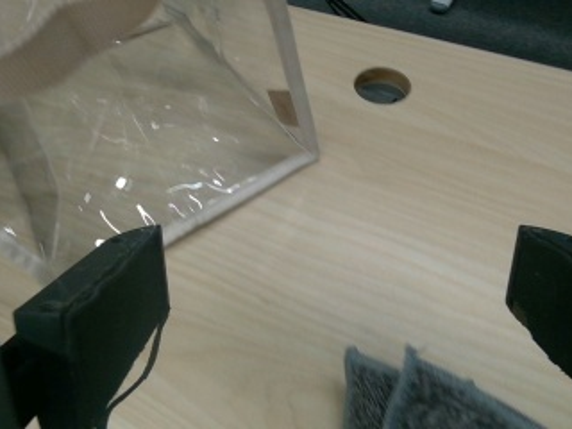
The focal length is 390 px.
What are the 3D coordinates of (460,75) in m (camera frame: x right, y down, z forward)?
(0.156, -0.124, 0.338)

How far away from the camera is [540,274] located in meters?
0.077

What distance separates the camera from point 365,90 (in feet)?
1.118

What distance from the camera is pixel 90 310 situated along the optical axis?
0.062 m

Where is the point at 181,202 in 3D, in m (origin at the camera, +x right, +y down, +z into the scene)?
(-0.075, -0.008, 0.282)

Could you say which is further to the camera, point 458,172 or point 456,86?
point 456,86

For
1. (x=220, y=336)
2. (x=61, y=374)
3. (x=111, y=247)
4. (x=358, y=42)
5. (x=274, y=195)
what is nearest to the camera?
(x=61, y=374)

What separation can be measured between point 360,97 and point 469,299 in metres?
0.188

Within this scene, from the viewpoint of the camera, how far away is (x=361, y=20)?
4.854 ft

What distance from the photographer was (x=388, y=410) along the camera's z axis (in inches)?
6.39

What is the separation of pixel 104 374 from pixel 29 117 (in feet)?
1.153

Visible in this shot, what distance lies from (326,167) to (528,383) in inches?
7.27

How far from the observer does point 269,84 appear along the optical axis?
34.1 centimetres

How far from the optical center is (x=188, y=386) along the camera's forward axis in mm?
215

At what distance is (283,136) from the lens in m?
0.310

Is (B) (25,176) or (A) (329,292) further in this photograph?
(B) (25,176)

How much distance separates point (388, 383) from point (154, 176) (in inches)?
8.57
